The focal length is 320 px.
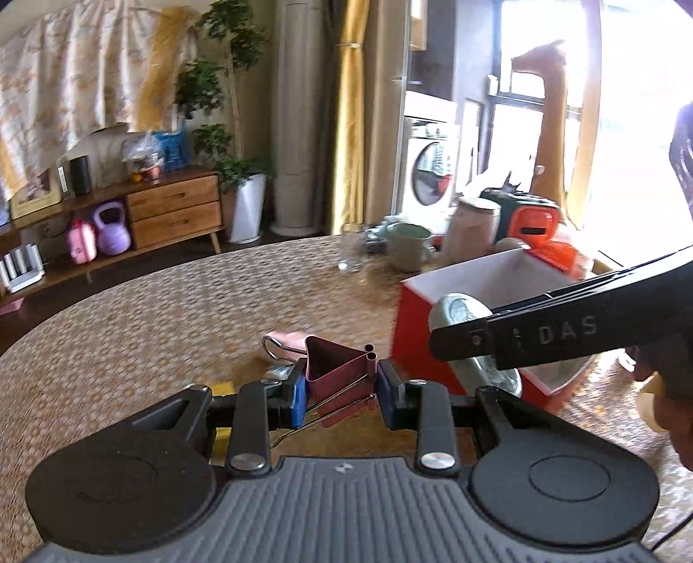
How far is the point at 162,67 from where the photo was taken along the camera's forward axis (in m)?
1.22

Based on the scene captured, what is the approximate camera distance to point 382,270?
2.016 feet

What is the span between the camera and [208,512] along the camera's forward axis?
0.139 feet

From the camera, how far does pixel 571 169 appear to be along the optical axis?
102.1cm

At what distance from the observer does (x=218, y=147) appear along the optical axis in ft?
5.20

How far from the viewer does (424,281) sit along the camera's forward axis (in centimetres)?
37.4

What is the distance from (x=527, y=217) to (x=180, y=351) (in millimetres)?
714

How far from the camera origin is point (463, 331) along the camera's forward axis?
0.13m

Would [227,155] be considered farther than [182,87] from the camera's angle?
Yes

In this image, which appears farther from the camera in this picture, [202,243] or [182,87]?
[202,243]

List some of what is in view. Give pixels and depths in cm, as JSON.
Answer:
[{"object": "table", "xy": [173, 311], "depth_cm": 46.3}]

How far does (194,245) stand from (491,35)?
296.9cm

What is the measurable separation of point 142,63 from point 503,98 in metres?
2.76

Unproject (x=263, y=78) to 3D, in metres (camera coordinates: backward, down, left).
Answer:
(-1.556, -1.211, 0.456)

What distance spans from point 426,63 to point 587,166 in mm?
1645

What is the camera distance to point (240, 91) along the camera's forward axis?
1.52 meters

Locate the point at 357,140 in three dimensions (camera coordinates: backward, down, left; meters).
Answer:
(-1.658, -0.812, -0.077)

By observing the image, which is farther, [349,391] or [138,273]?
[138,273]
